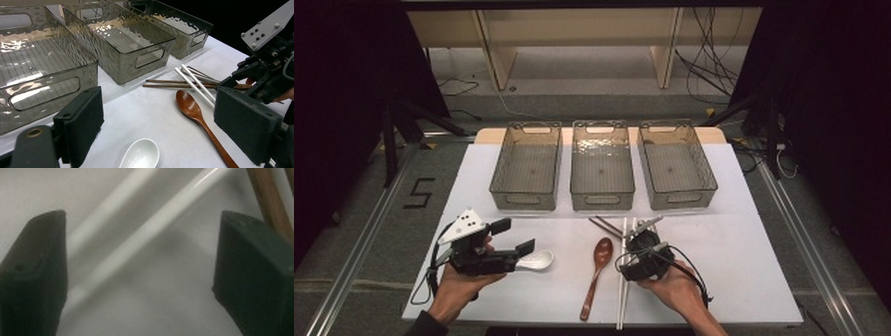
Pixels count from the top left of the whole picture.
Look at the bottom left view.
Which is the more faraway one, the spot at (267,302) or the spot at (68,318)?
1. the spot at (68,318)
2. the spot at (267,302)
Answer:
1
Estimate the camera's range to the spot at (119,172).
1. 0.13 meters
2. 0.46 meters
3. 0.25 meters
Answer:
1
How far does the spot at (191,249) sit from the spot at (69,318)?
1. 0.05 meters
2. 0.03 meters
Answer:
1
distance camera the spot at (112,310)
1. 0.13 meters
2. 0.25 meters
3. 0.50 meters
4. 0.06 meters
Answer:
1
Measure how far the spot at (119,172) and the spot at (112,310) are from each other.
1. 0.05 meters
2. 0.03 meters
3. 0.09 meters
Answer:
1
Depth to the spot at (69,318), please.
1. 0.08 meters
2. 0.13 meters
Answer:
2
